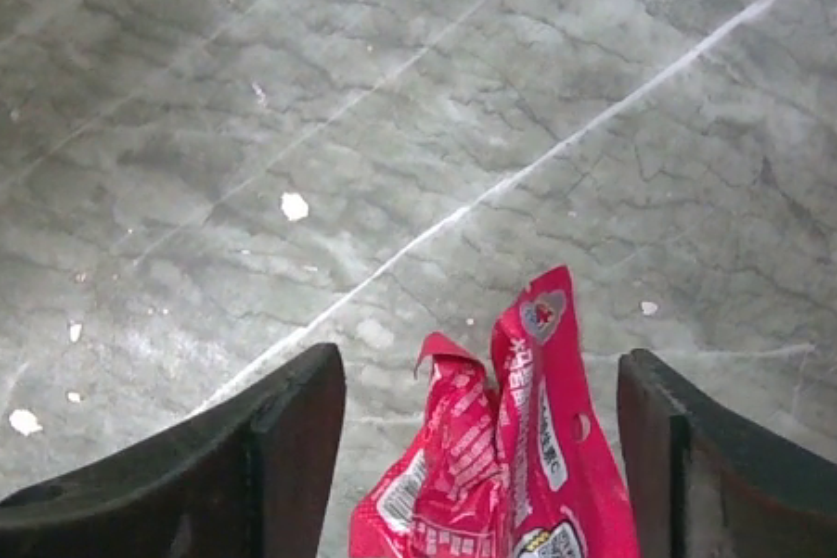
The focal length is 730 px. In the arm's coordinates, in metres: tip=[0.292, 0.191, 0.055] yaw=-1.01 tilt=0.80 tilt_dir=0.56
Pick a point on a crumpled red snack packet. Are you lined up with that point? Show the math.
Crumpled red snack packet: pixel (496, 473)
Where the gripper would land, going straight down: (495, 346)
Offset right in the picture ≈ 0.000 m
Offset up in the picture ≈ -0.030 m
Picture right, in the arm's axes = (cos(yaw), sin(yaw)) = (cos(-1.01), sin(-1.01)) = (0.532, -0.847)
Picture up, in the arm's axes = (-sin(yaw), cos(yaw)) = (0.847, 0.532)
Move = offset right × picture right + offset up × picture up = 0.000 × (0.532, -0.847) + (-0.030) × (0.847, 0.532) = (-0.025, -0.016) m
New position = tip + move = (0.292, 0.191) + (-0.025, -0.016) = (0.267, 0.175) m
Distance to move = √((-0.025)² + (-0.016)²) = 0.030 m
Lined up (within 0.02 m)? 0.030 ≥ 0.02, so no
